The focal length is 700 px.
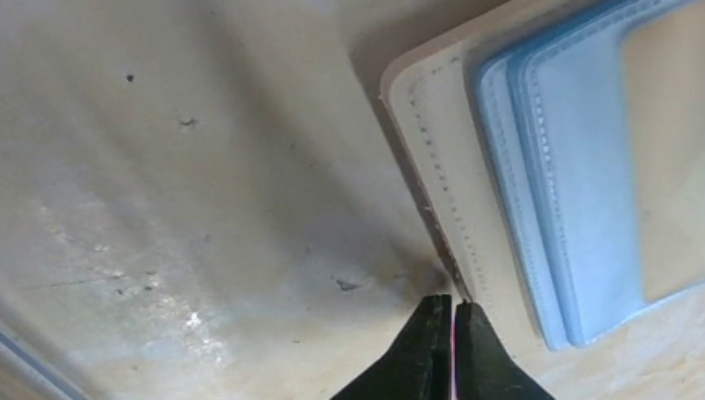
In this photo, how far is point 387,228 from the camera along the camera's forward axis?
129 millimetres

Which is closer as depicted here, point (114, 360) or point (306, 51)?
point (306, 51)

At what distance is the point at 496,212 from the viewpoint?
12.6 cm

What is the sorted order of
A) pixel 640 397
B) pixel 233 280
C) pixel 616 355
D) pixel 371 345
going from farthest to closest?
pixel 640 397 > pixel 616 355 > pixel 371 345 > pixel 233 280

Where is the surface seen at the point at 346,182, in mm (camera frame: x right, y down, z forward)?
(-1, -3, 118)

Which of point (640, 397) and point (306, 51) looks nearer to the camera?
point (306, 51)

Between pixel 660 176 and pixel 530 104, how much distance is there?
37 millimetres

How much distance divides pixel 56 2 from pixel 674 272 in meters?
0.131

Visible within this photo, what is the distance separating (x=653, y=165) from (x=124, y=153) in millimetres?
88

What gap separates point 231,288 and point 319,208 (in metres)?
0.023

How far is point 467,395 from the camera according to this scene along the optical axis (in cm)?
9.1

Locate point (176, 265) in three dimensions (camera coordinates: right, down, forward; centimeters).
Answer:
(-2.9, 1.1, 12.2)

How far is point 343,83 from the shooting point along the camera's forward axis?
0.342 feet

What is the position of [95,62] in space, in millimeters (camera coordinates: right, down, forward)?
(-31, -17, 92)

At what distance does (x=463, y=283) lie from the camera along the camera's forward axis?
144 mm

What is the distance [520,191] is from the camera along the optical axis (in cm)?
12.0

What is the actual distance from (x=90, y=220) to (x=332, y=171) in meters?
0.037

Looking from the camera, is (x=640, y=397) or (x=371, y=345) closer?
(x=371, y=345)

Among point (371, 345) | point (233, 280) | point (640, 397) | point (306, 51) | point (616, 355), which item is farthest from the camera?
point (640, 397)

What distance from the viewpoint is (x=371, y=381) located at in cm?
9.7

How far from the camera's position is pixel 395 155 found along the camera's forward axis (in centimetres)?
11.7

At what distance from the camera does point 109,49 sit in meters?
0.092

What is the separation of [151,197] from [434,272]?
2.31 inches
